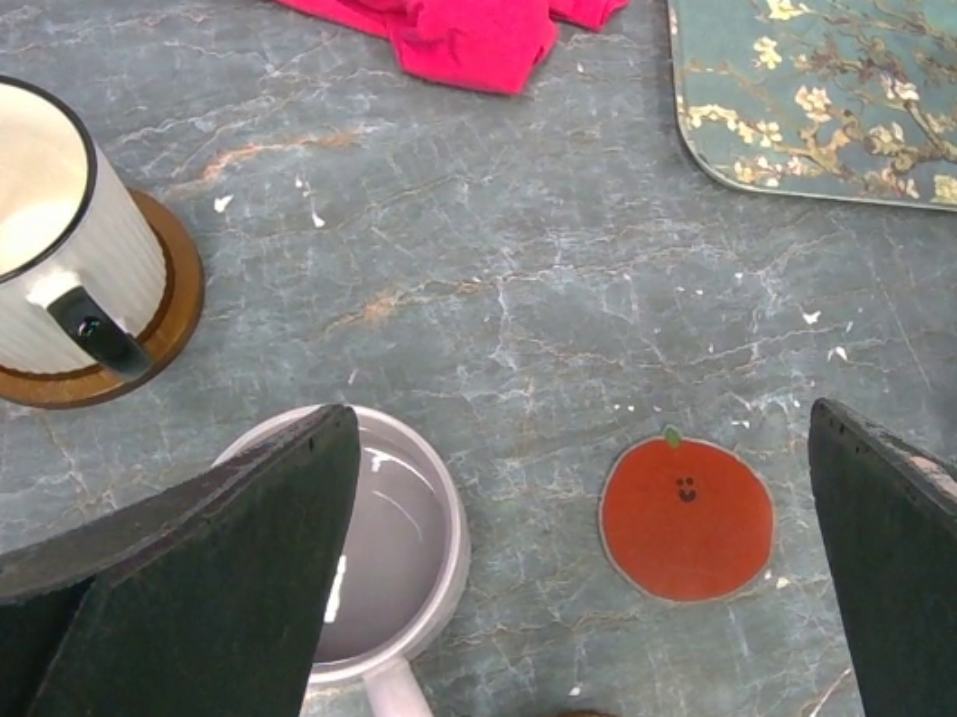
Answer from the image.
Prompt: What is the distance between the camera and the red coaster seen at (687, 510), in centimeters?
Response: 37.8 cm.

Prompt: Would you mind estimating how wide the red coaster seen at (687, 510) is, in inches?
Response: 3.4 in.

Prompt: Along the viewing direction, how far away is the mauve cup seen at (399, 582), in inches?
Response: 13.3 in.

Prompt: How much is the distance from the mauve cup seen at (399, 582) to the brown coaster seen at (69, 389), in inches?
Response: 6.5 in.

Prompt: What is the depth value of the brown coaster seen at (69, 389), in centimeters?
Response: 33.2 cm.

